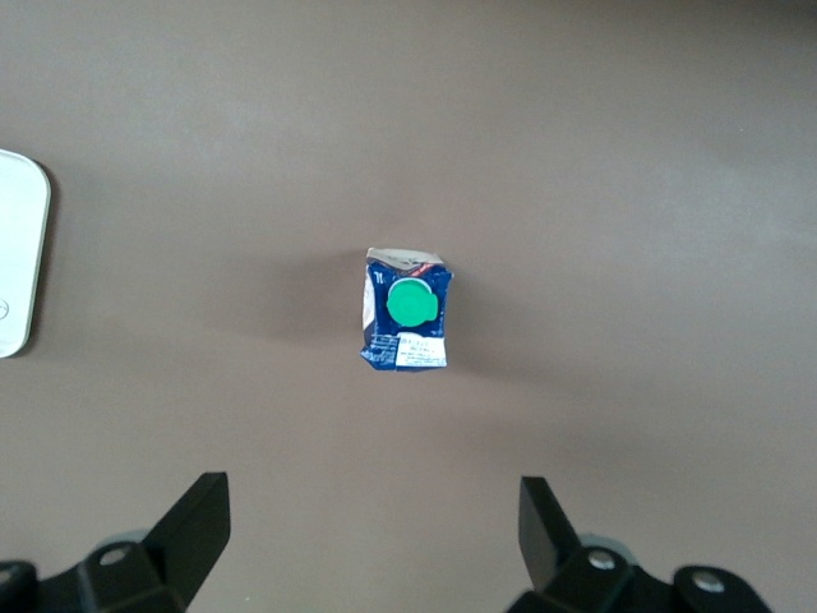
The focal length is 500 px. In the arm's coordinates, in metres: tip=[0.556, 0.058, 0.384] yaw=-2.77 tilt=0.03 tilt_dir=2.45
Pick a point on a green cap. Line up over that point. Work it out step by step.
Green cap: at (412, 305)
Where the gripper would land: (389, 356)
Gap right in the image ≈ 0.016 m
Gap up in the image ≈ 0.036 m
Image right, in the arm's axes = (cos(yaw), sin(yaw)) = (cos(-2.77), sin(-2.77)) = (-0.932, -0.363)
Image up, in the arm's axes = (-sin(yaw), cos(yaw)) = (0.363, -0.932)
Move = gap right * image right + gap up * image up = 0.016 * (-0.932, -0.363) + 0.036 * (0.363, -0.932) = (-0.002, -0.039) m
New position = tip + move = (0.556, 0.058) + (-0.002, -0.039) = (0.554, 0.019) m
Distance to move = sqrt((-0.002)^2 + (-0.039)^2) = 0.039 m
Lined up to begin with (within 0.02 m)? 0.039 >= 0.02, so no
